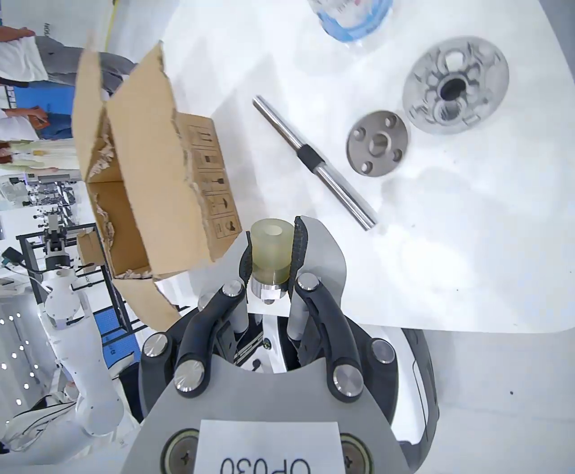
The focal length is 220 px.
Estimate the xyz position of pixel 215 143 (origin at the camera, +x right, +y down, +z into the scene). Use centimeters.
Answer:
(-11.2, -15.9, 39.4)

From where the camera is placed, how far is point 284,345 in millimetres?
864

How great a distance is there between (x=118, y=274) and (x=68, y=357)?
271 millimetres

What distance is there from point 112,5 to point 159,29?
136.5 cm

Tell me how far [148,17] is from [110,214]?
2.186 m

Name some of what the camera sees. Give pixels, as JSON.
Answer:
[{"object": "roller", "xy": [268, 257]}]

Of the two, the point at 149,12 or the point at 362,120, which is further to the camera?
the point at 149,12

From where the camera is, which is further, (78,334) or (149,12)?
(149,12)

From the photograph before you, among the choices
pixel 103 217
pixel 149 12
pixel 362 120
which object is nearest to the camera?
pixel 362 120

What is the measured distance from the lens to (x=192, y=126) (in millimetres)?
371

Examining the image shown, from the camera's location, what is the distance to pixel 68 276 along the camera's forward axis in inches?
22.41

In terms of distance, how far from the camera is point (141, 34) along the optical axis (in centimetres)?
178.1

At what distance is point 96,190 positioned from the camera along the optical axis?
1.638ft

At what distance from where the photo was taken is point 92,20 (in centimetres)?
216.8

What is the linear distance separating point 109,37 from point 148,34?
3.842ft

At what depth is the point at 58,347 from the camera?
0.513 meters

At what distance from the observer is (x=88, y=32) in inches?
89.91

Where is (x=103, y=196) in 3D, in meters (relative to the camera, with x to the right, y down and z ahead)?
(-0.414, -0.082, 0.510)
